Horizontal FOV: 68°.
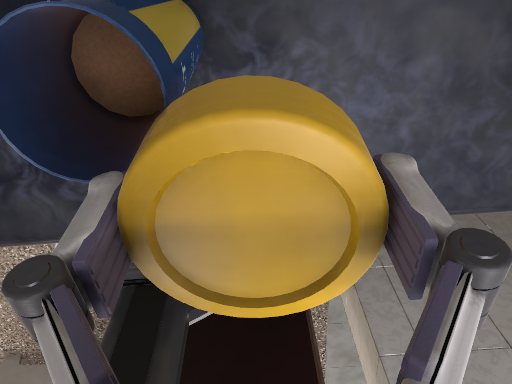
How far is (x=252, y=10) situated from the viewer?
0.325 metres

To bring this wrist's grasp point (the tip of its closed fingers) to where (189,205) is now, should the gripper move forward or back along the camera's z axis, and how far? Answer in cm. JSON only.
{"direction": "back", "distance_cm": 2.4}

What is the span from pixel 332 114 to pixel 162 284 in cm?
7.9

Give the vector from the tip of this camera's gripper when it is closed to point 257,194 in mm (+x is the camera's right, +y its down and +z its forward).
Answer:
(1, -1, -26)

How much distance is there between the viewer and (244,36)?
0.335 meters

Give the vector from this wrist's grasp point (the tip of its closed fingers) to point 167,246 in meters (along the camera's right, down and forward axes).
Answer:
(-0.028, 0.015, -0.014)

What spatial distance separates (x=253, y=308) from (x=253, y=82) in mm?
78

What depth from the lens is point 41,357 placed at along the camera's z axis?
1.736 meters

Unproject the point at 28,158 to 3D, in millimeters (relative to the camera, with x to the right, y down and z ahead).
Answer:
(-101, -15, 170)

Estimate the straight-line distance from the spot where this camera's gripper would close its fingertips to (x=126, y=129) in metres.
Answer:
0.129

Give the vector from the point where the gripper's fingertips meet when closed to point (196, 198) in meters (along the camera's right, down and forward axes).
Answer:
(-0.017, 0.000, -0.025)

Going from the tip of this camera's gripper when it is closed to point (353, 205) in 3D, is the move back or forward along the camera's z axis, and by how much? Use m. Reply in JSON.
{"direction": "back", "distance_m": 0.027}

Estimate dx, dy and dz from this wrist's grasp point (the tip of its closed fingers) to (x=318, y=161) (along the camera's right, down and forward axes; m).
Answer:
(0.017, -0.010, -0.036)

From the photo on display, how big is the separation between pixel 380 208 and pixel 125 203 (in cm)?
7.4

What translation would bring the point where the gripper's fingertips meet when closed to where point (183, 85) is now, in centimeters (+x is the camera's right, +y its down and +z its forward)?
(-3.8, -5.9, 7.0)

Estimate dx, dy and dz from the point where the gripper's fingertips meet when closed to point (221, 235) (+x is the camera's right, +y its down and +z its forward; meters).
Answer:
(-0.010, 0.012, -0.017)

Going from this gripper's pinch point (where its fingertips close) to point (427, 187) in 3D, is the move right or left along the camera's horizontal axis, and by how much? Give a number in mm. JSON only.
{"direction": "right", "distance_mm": 53}

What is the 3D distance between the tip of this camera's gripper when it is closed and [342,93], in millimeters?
258

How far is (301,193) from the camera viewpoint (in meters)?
0.110

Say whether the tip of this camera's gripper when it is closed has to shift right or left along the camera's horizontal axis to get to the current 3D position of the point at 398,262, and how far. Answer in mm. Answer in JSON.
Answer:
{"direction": "right", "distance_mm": 44}
